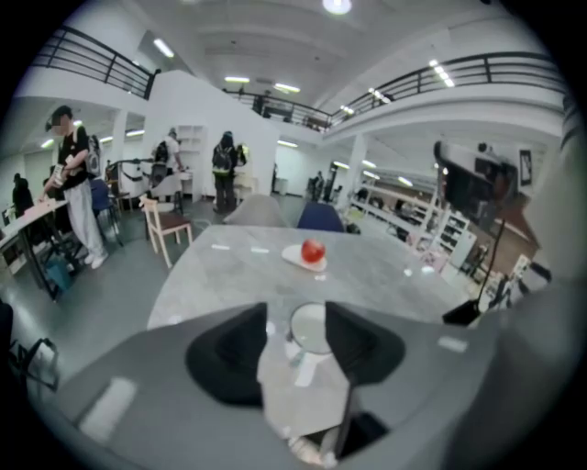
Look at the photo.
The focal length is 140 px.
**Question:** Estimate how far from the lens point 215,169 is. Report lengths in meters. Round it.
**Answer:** 2.45 m

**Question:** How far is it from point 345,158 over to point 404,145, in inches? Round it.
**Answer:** 128 in

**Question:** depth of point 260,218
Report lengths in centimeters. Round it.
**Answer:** 104 cm

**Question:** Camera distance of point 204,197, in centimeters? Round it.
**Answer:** 339 cm

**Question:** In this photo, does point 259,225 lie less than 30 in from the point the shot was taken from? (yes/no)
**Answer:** no

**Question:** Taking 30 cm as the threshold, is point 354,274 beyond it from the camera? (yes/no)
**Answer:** yes

